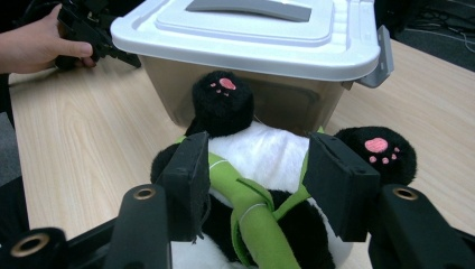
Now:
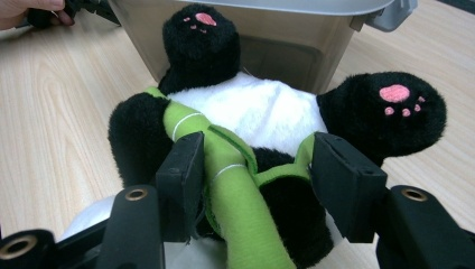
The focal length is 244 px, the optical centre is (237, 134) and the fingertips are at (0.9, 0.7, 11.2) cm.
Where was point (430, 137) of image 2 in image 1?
[406, 179]
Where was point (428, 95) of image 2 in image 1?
[401, 147]
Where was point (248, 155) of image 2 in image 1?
[266, 198]
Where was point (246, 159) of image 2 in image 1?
[265, 201]
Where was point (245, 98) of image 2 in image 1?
[260, 146]
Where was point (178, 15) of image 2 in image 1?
[206, 80]
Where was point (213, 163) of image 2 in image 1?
[241, 202]
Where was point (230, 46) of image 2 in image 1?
[246, 105]
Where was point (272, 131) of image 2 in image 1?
[283, 174]
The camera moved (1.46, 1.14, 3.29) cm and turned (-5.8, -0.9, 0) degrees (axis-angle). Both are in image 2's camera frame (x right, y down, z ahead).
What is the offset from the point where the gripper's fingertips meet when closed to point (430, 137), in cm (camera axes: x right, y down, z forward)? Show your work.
Same point in image 1: (406, 179)
Lens distortion: small
Without the rotation = (406, 179) rotated by (5.8, 0.9, 0) degrees = (409, 154)
Parallax in x = 409 - 430 = -21 px
Pixels from centre = 409 - 237 = 172 px
Depth = (focal length · move right - pixels from centre · move ahead) / parallax = (244 · 1.46 - 172 · 3.29) / (-21) = (356.24 - 565.88) / (-21) = -209.64 / (-21) = 10.0 cm
Right of the camera = (x - centre x) · depth / focal length = (430 - 237) · 10.0 / 244 = 7.9 cm
Down from the camera = (y - centre y) · depth / focal length = (137 - 134) · 10.0 / 244 = 0.1 cm
Offset = (right, down, depth) - fingertips = (7.9, 0.1, 10.0) - (0.9, 0.7, 11.2) = (7.0, -0.6, -1.2) cm
Between the fingers? no
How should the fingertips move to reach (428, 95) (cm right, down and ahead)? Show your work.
Same point in image 1: (401, 147)
Lens distortion: small
Without the rotation = (401, 147) rotated by (5.8, 0.9, 0) degrees = (407, 122)
Parallax in y = 122 - 95 = 27 px
Pixels from centre = 122 - 134 = -12 px
Depth = (focal length · move down - pixels from centre · move ahead) / parallax = (244 · 1.14 - (-12) · 3.29) / 27 = (278.16 - (-39.48)) / 27 = 317.64 / 27 = 11.8 cm
Right of the camera ≈ 9.4 cm
Down from the camera ≈ -1.9 cm
Offset = (right, down, depth) - fingertips = (9.4, -1.9, 11.8) - (0.9, 0.7, 11.2) = (8.5, -2.6, 0.6) cm
Between the fingers? no
